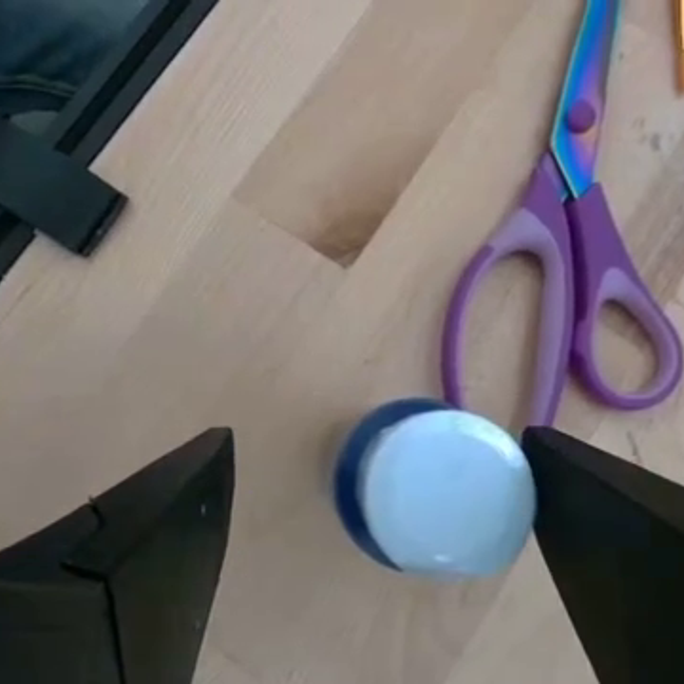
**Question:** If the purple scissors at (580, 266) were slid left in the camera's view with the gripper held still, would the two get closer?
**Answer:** yes

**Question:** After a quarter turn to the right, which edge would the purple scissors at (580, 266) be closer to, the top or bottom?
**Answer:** bottom

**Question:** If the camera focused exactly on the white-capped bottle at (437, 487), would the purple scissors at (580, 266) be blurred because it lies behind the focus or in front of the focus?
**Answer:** behind the focus

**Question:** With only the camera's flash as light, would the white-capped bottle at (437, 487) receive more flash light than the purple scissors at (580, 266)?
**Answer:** yes

